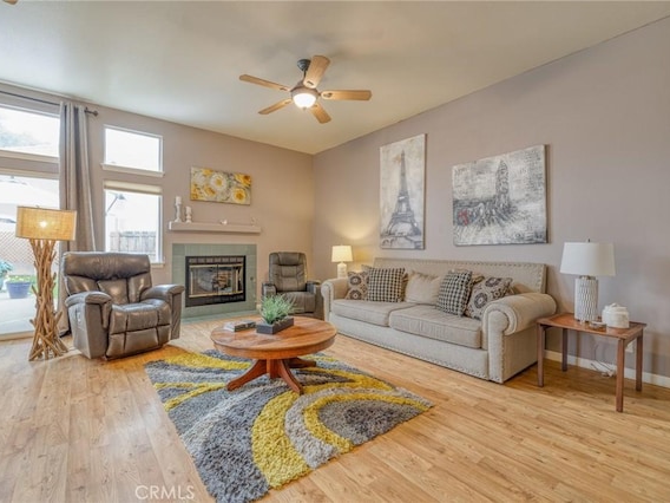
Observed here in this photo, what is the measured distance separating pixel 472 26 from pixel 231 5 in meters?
1.88

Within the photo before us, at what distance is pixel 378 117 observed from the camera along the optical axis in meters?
4.46

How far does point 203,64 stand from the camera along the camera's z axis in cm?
316

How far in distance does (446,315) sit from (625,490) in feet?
5.63

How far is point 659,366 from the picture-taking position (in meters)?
2.64

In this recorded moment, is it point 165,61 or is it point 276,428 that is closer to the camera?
point 276,428

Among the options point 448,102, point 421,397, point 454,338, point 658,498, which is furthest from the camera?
point 448,102

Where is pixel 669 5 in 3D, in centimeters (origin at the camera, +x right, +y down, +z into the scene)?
(245, -181, 246)

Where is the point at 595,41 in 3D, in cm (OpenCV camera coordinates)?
(224, -181, 288)

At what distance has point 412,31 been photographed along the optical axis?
269 centimetres

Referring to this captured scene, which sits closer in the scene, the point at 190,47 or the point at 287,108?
the point at 190,47

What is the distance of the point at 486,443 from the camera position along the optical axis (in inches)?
72.9

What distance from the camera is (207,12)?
2466 mm

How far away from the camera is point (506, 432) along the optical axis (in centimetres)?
196

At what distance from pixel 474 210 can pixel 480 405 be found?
86.5 inches

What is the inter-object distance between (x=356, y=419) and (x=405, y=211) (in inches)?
121

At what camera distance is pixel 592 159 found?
116 inches

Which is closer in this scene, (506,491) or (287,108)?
(506,491)

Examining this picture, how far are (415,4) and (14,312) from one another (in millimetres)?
5138

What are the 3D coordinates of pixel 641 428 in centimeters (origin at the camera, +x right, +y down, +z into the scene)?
(186, 107, 204)

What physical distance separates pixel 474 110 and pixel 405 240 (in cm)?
176

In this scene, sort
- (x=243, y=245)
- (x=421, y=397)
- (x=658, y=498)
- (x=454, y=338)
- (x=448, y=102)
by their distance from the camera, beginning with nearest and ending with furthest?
(x=658, y=498) < (x=421, y=397) < (x=454, y=338) < (x=448, y=102) < (x=243, y=245)

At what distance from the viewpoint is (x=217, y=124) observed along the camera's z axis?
15.6 ft
